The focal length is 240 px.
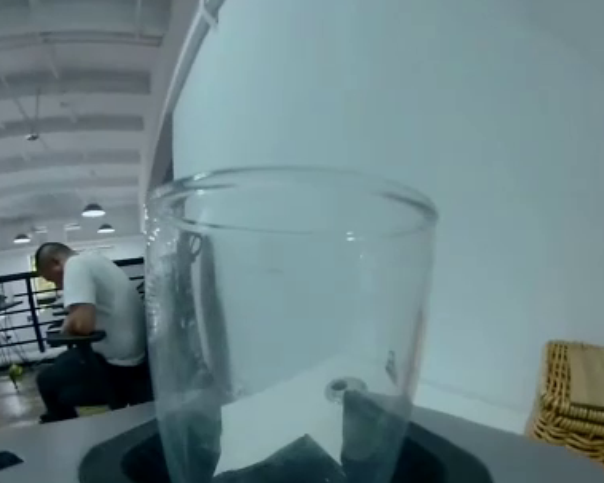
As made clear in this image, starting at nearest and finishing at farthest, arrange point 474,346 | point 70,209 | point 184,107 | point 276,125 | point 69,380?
point 474,346 → point 276,125 → point 69,380 → point 184,107 → point 70,209

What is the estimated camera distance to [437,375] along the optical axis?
10.90 inches

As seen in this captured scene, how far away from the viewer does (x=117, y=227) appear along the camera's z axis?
560.2 centimetres

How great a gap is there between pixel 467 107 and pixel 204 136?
104.8 cm

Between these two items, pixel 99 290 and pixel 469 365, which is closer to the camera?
pixel 469 365

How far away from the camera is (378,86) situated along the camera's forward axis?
340mm

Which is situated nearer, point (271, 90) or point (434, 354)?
point (434, 354)

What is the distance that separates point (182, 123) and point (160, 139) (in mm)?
857

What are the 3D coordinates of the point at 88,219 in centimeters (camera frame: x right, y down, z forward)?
(-547.0, -73.1, 491.6)

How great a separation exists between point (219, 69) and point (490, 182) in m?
1.038

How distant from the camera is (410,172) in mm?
314

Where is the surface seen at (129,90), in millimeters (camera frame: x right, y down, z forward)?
(-2349, -2212, 2668)

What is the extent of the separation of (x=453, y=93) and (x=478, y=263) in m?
0.209

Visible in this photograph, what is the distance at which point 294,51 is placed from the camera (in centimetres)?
48.7

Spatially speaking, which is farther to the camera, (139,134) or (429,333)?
(139,134)

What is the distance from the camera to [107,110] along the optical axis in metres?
2.896

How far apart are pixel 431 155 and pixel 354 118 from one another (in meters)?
0.151

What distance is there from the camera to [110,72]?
2235 mm

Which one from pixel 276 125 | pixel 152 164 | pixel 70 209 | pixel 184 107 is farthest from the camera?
pixel 70 209

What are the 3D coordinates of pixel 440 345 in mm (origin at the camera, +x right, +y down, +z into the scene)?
(187, 133, 280)

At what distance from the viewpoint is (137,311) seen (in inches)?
35.02

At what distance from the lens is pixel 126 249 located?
5576mm

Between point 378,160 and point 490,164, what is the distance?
6.17 inches
